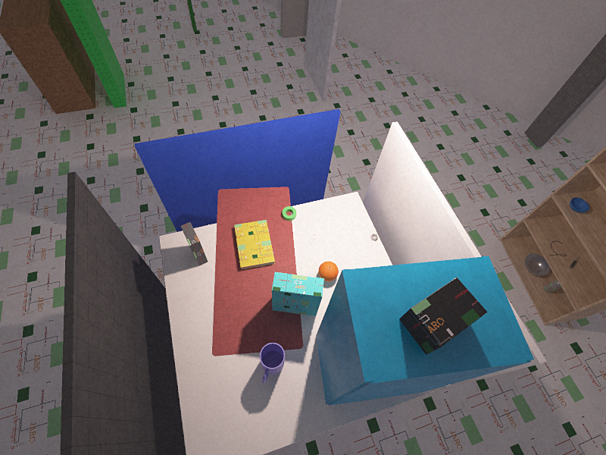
The spot at (79, 349) appears at a camera distance of 776 mm.
From the camera's viewpoint, the closer of the mug at (272, 359) and the book at (254, 245) is the mug.
The segment joining the mug at (272, 359) and the book at (254, 245) has a length of 425 mm.
The distance between the lens and the box at (194, 243) is 1167 mm.
